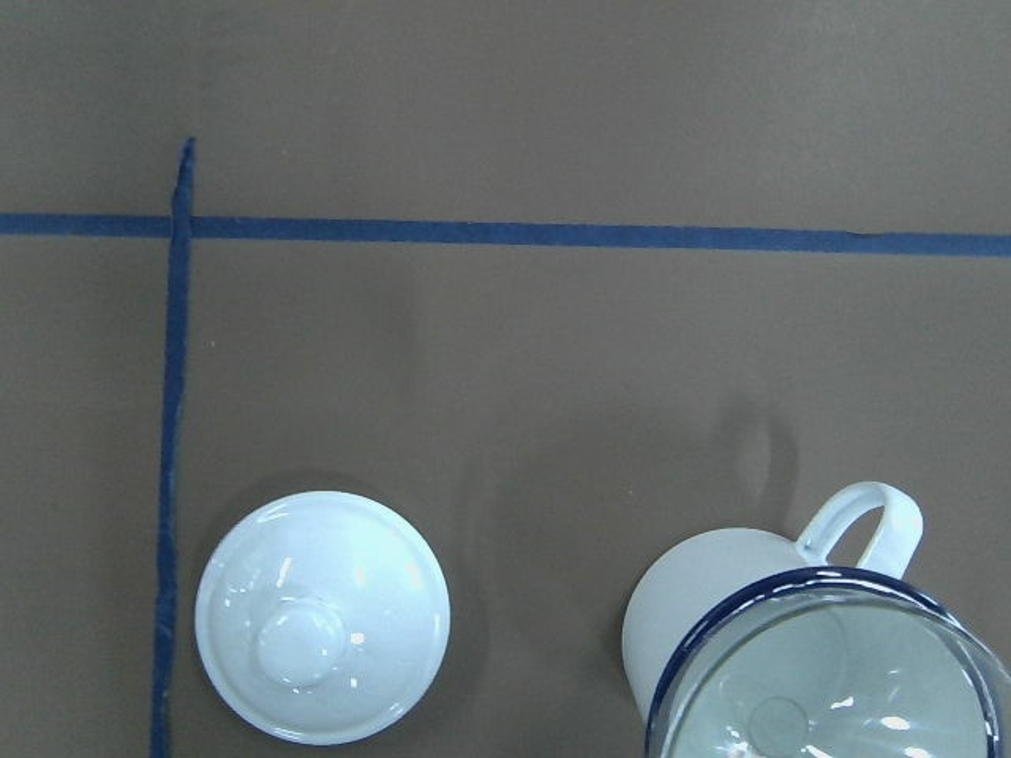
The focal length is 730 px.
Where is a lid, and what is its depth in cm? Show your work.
Pixel: (324, 599)
Edge pixels: (232, 707), (412, 528)
Apparent size = √((412 − 232)² + (707 − 528)²) = 254 px
True size ≈ 10.5 cm
Distance = focal length × true size / apparent size = 730 × 10.5 / 254 = 30.2 cm
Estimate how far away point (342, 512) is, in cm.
31.2
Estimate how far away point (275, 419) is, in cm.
32.6
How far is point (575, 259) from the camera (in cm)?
32.2
